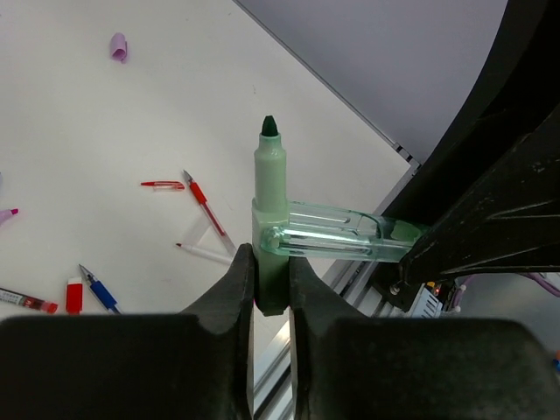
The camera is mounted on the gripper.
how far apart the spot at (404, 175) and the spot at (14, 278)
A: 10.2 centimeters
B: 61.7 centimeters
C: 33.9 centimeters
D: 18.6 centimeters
B: 61.7 centimeters
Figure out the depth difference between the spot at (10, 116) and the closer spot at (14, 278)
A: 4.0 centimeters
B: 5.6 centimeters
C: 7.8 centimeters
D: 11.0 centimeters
C: 7.8 centimeters
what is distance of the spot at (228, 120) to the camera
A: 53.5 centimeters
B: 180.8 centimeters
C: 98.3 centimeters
A: 53.5 centimeters
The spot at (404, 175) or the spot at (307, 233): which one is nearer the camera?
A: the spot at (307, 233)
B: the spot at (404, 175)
A: the spot at (307, 233)
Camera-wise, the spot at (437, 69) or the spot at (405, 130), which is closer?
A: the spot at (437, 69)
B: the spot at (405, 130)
A: the spot at (437, 69)
